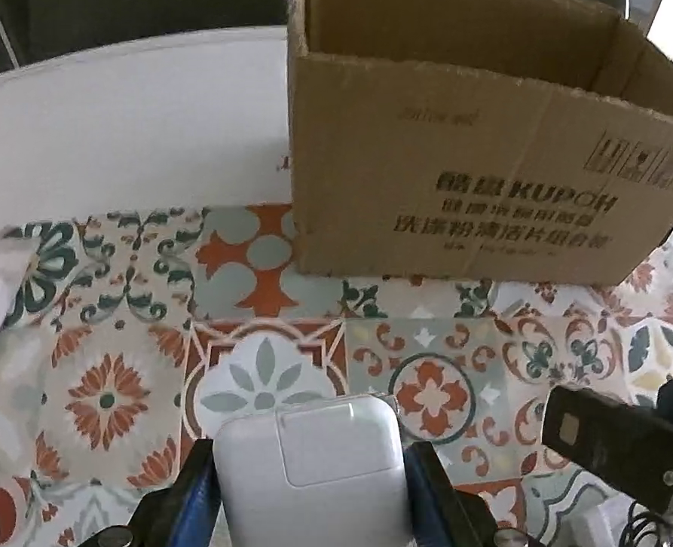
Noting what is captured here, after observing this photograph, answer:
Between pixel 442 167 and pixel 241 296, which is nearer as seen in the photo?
pixel 442 167

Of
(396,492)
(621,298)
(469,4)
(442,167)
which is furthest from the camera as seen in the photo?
(621,298)

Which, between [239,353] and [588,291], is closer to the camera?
[239,353]

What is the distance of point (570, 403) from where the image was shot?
163mm

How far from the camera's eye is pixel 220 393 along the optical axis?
0.792 ft

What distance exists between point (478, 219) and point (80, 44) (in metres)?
0.569

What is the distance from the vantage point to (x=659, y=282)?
12.09 inches

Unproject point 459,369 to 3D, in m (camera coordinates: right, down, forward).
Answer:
(0.071, 0.054, 0.257)

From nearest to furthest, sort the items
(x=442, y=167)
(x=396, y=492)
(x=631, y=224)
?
(x=396, y=492) < (x=442, y=167) < (x=631, y=224)

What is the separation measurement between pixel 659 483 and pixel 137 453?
240 millimetres

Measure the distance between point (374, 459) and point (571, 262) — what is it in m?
0.230

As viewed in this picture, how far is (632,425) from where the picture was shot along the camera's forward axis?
12.7cm

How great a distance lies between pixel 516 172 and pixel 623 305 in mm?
165

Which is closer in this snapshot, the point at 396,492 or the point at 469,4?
the point at 396,492

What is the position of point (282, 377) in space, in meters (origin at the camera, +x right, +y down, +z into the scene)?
(-0.029, 0.057, 0.250)

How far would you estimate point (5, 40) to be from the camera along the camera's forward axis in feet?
4.171

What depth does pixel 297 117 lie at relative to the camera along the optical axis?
0.185 metres

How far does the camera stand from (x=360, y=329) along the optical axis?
0.269 m

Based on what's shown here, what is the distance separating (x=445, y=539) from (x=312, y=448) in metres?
0.035

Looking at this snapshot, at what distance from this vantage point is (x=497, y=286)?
292mm

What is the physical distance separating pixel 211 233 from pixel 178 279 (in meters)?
0.041

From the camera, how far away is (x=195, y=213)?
0.315 metres

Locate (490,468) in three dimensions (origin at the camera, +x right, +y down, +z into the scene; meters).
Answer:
(0.085, 0.103, 0.225)
